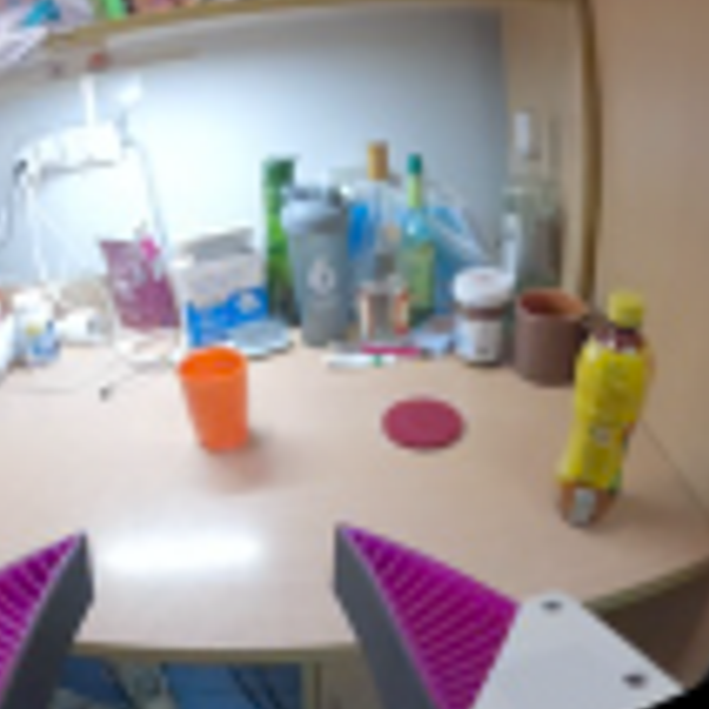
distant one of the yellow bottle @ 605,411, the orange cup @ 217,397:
the orange cup
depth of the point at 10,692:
0.074 meters
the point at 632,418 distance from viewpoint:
0.438 meters
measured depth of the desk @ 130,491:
0.559 meters
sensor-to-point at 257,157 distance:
0.972 meters
